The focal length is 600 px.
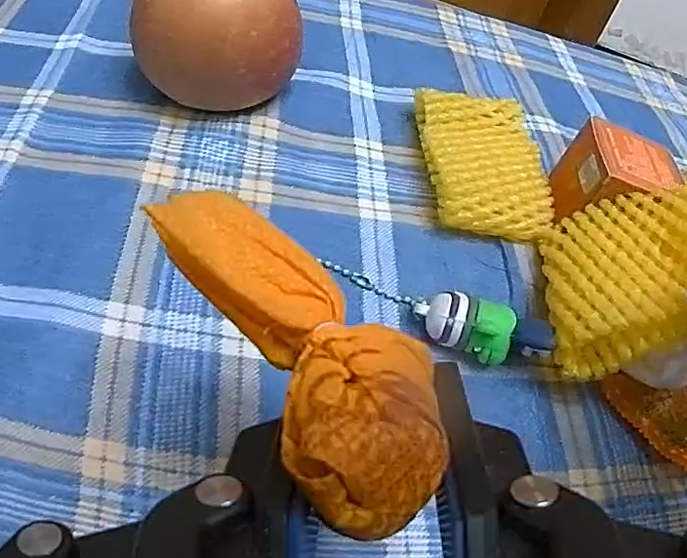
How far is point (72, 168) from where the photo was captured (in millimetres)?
215

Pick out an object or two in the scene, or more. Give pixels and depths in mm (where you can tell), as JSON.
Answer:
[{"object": "knotted orange net bag", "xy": [357, 438]}, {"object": "blue plaid table", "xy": [1, 282], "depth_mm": 178}, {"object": "green-and-white keychain toy", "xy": [471, 325], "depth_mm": 193}, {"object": "apple", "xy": [215, 28], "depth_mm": 213}]

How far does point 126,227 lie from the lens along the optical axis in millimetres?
205

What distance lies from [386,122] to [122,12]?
0.521 feet

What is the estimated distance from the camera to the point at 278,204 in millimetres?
228

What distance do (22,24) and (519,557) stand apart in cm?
32.0

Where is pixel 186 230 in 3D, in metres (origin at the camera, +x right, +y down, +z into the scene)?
(-0.027, -0.008, 0.101)

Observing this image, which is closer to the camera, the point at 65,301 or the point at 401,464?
the point at 401,464

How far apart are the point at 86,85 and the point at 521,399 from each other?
225 millimetres

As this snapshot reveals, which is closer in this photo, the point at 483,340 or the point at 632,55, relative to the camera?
the point at 483,340

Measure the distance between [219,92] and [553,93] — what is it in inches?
8.23

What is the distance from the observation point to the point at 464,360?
8.05 inches

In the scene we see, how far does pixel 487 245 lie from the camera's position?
0.791 feet

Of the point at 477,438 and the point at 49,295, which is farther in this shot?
the point at 49,295

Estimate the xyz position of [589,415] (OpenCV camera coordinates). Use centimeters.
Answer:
(8.8, 5.1, 20.1)

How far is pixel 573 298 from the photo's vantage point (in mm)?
197

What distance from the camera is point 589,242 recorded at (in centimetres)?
21.2

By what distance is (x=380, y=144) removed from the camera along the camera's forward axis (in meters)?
0.265
